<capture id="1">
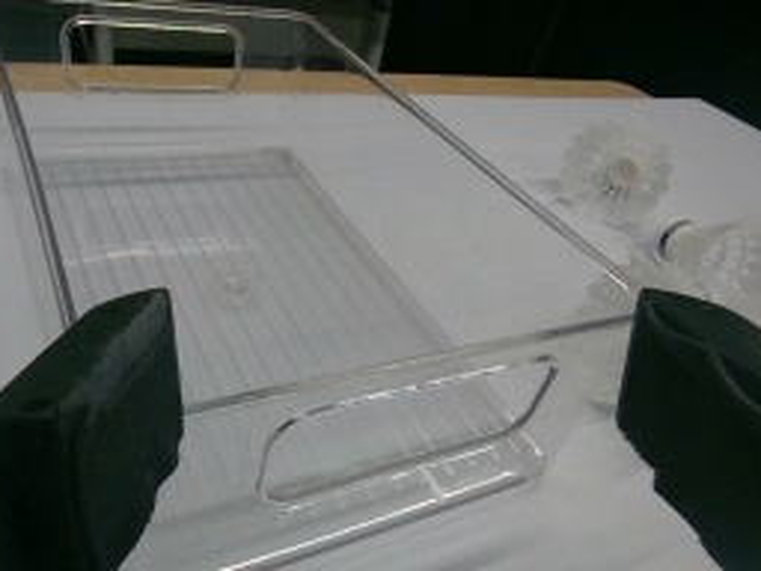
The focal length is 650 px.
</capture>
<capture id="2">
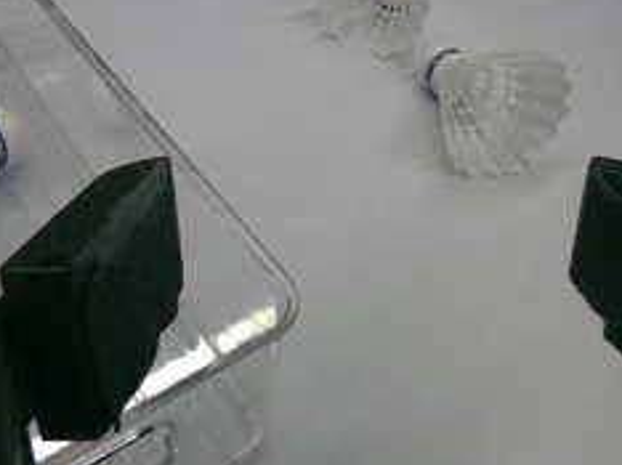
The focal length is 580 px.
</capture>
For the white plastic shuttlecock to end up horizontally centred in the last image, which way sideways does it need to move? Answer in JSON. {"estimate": "left"}
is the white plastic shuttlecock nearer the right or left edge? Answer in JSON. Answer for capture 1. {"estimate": "right"}
